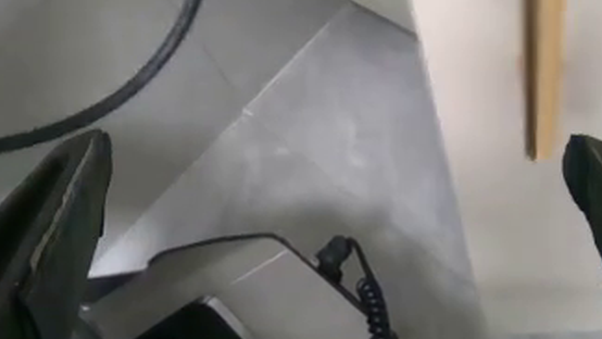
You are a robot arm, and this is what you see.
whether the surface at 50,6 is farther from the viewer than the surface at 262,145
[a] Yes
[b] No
[b] No
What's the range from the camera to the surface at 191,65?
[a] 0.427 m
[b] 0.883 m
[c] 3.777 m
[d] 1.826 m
[b] 0.883 m
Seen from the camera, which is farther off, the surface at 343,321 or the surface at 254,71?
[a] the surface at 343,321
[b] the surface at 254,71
[b] the surface at 254,71
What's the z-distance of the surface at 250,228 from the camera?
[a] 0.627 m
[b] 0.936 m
[b] 0.936 m
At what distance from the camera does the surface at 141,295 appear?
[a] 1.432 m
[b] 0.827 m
[b] 0.827 m
